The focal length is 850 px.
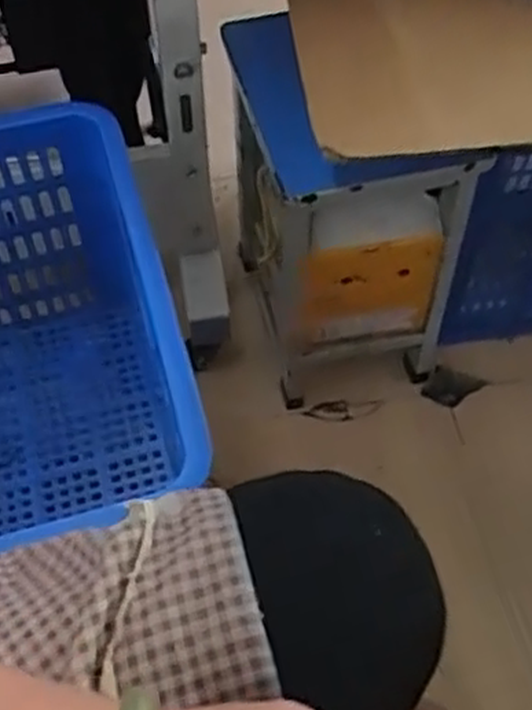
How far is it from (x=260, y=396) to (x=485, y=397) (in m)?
0.32

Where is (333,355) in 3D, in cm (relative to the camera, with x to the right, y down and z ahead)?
(9.0, -0.2, 116.7)

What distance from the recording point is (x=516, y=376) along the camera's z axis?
1260 mm

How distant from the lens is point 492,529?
48.50 inches

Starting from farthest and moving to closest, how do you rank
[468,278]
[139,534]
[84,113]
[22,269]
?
[468,278] → [22,269] → [84,113] → [139,534]

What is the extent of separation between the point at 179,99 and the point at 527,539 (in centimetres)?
75.6

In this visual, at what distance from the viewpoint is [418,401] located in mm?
1239

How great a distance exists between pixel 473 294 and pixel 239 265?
373mm

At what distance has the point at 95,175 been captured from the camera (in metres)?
0.79

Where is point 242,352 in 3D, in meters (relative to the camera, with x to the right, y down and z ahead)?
(-0.037, -0.006, 1.290)

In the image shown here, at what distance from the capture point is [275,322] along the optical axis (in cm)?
117.0

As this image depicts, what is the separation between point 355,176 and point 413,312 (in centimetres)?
29.4

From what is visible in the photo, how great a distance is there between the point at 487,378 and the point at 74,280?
642mm

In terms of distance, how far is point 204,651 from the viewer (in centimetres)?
39.2

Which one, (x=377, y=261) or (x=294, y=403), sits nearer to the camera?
(x=377, y=261)

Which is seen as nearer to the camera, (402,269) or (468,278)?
(402,269)

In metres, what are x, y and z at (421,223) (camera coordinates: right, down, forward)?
(0.183, -0.158, 1.016)

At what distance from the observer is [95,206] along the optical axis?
827 millimetres

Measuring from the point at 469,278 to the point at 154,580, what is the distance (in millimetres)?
867

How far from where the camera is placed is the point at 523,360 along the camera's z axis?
50.07 inches

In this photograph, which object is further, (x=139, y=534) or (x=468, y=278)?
(x=468, y=278)

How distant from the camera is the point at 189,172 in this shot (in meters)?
1.07

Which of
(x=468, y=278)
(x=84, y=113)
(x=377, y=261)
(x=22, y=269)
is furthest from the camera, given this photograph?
(x=468, y=278)
